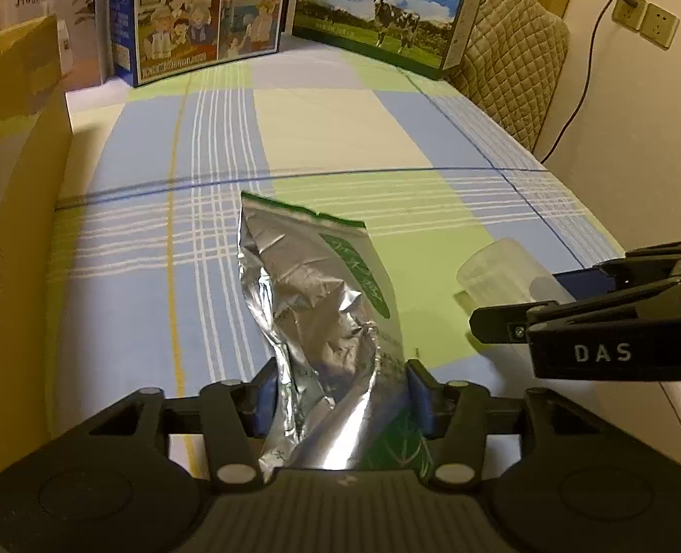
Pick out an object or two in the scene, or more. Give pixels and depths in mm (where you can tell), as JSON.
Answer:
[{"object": "wall socket", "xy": [651, 14]}, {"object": "cup", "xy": [499, 272], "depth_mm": 192}, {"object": "silver foil pouch", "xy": [316, 310], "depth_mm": 145}]

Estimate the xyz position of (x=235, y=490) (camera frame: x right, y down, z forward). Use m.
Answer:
(-0.019, 0.038, 0.057)

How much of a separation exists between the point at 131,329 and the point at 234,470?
142 mm

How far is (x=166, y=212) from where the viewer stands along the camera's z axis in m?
0.23

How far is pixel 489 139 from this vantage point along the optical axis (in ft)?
1.27

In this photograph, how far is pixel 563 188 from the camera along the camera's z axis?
350 millimetres

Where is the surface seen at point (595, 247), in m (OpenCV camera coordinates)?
(0.235, -0.026, 0.286)

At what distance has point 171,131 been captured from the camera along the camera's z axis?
29.8cm

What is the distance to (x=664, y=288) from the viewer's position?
8.9cm

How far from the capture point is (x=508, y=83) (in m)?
0.71

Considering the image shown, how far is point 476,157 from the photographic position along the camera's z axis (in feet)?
1.15

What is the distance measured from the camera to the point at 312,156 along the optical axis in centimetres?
29.8

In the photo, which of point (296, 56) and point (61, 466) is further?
point (296, 56)

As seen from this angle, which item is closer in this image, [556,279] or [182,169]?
[556,279]

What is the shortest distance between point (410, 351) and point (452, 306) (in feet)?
0.15

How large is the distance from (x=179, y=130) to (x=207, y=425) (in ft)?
0.99

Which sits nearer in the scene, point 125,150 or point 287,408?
point 287,408

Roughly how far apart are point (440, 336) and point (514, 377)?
4.9 cm
